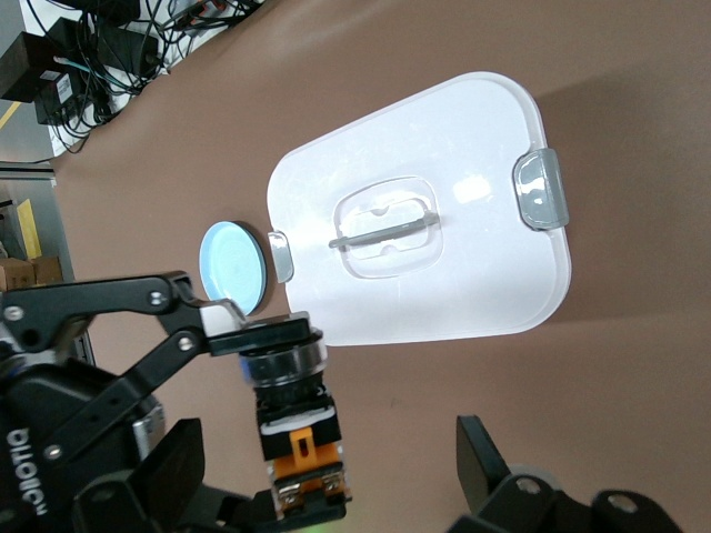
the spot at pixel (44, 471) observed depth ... 6.4 in.
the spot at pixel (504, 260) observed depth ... 14.9 in.
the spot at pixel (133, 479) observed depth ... 4.5 in.
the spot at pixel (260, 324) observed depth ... 6.4 in.
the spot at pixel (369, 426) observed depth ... 27.3 in.
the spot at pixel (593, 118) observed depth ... 17.9 in.
